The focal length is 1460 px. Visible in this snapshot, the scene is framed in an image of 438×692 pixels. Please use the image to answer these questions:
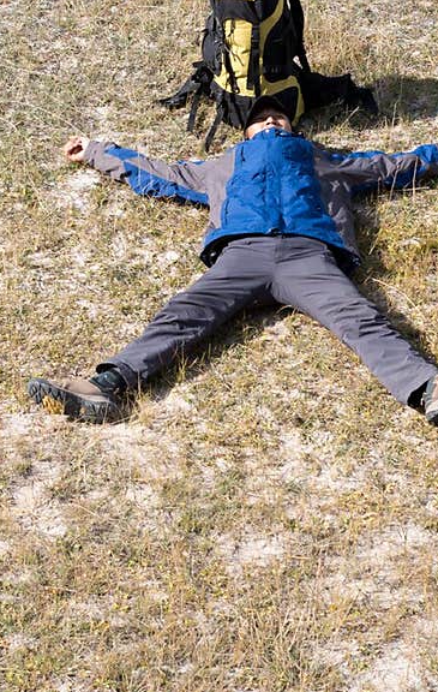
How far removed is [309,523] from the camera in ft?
21.2

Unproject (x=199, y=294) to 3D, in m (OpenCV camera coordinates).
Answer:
(-0.10, -0.26, 7.33)

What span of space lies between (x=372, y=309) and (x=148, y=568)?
1.79 metres

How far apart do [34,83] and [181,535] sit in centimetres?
416

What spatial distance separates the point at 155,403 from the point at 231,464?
532 mm

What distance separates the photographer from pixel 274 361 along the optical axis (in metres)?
7.31

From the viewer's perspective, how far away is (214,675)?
5.84 m

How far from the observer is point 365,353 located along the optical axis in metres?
7.00

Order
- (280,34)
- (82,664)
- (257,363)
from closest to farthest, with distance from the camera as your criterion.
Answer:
(82,664) → (257,363) → (280,34)

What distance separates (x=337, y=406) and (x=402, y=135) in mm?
2623

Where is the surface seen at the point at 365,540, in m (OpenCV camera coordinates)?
(0.63, 0.83, 6.38)

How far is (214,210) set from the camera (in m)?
7.94

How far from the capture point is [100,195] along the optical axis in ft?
27.9

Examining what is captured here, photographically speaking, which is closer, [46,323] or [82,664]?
[82,664]

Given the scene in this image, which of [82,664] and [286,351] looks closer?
[82,664]

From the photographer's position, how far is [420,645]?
5933 mm

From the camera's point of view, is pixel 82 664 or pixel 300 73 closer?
pixel 82 664

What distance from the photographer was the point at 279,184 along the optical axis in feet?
25.0

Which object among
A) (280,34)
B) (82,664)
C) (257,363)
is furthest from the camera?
(280,34)

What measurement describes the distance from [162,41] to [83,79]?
0.69 meters

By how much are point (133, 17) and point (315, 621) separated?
17.8 ft

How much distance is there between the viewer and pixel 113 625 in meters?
6.04

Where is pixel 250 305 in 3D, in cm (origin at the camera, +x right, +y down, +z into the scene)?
(16, -21, 752)
